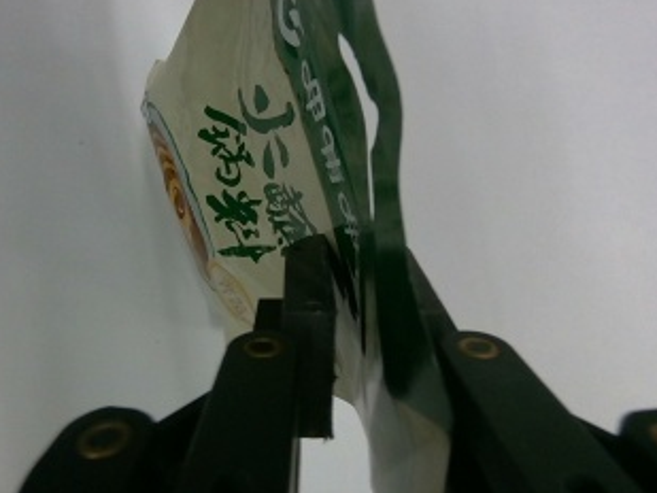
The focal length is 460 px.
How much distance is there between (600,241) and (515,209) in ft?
0.187

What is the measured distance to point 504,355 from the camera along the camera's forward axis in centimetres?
6.7

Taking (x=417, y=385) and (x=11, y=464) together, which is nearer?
(x=417, y=385)

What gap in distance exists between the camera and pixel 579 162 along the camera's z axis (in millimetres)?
271

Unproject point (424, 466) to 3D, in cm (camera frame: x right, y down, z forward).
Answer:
(1.4, 3.2, 6.8)

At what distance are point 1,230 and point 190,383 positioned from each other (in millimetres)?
107

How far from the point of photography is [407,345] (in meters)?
0.072

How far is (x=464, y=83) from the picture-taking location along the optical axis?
25.6cm

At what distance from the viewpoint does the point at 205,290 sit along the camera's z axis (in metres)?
0.213

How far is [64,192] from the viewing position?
20.1 cm

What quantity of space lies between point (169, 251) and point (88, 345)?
0.054 m

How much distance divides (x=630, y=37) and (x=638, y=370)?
0.652ft

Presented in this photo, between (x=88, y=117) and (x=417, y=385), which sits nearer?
(x=417, y=385)

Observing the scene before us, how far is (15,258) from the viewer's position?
195mm

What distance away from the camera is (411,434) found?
69 mm

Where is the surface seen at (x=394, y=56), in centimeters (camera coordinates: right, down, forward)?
(3.5, -10.1, 24.7)

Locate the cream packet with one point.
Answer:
(249, 158)

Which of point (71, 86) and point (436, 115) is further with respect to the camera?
point (436, 115)
